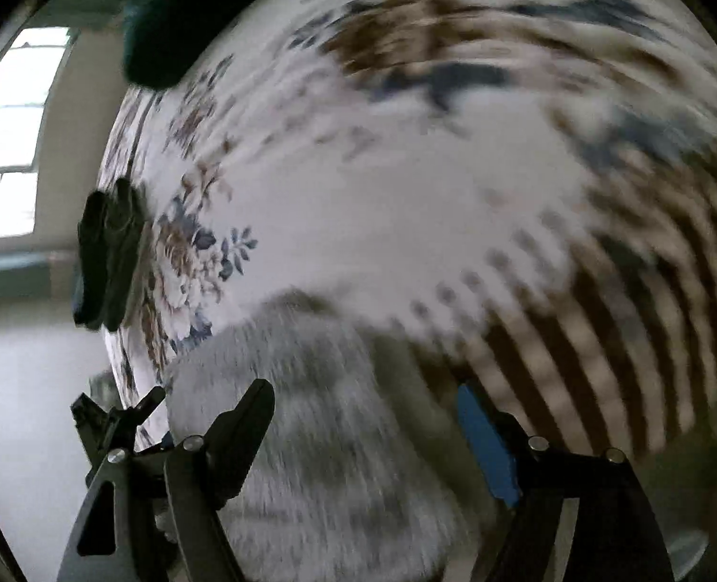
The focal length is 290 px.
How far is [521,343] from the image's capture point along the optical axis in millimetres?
148

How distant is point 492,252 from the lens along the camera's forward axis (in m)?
0.15

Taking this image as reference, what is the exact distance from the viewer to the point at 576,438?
12.7 centimetres

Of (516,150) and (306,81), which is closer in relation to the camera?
(516,150)

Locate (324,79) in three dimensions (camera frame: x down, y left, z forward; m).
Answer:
(-0.188, 0.031, 0.209)

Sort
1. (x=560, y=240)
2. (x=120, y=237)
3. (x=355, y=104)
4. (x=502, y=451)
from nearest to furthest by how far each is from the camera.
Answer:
(x=502, y=451) → (x=560, y=240) → (x=355, y=104) → (x=120, y=237)

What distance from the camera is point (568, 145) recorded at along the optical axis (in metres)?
0.12

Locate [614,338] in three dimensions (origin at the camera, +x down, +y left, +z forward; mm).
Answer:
(25, -147, 118)

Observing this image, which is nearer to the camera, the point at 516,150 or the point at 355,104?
the point at 516,150

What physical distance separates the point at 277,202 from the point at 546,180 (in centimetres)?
20.5

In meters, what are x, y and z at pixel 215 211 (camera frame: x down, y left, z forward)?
(-0.091, 0.162, 0.295)

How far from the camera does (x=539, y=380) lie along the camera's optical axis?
14.2cm

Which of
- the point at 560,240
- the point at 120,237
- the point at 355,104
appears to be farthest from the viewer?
the point at 120,237

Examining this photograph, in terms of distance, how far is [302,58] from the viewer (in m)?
0.22

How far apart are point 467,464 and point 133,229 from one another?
65.9cm

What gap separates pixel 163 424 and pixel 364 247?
472 millimetres

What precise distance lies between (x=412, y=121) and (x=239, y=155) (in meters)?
0.19

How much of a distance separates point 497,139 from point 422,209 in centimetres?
6.7

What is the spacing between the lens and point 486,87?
0.14 meters

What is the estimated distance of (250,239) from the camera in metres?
0.26

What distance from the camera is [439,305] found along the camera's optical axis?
17.1 centimetres

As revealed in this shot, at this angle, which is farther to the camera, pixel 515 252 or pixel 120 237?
pixel 120 237

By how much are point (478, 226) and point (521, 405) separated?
0.364ft
